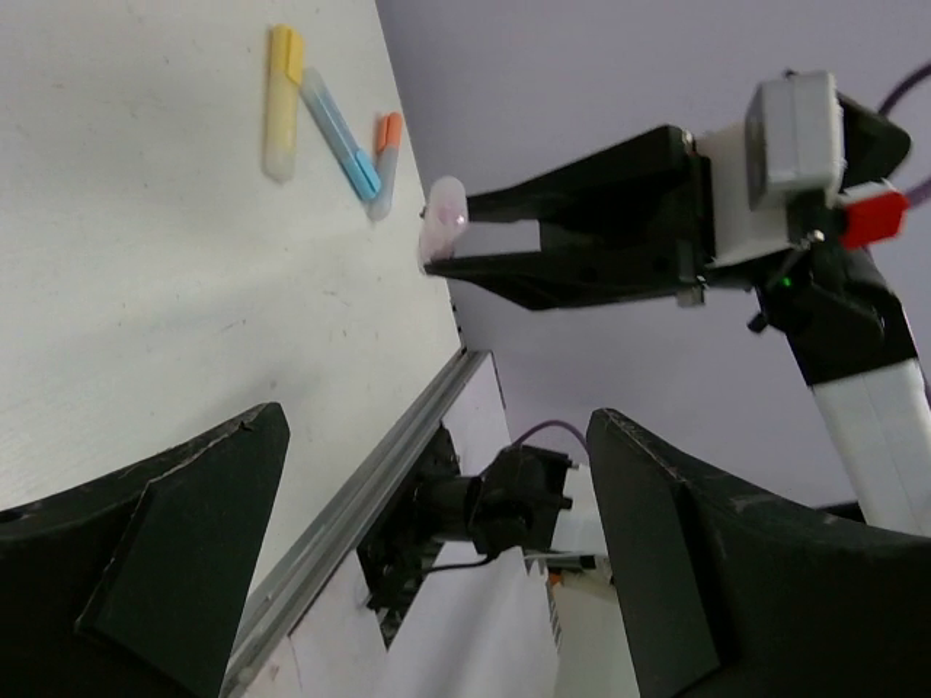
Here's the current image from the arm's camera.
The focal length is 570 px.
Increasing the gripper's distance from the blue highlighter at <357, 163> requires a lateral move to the right.
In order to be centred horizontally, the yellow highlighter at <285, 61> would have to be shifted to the right.
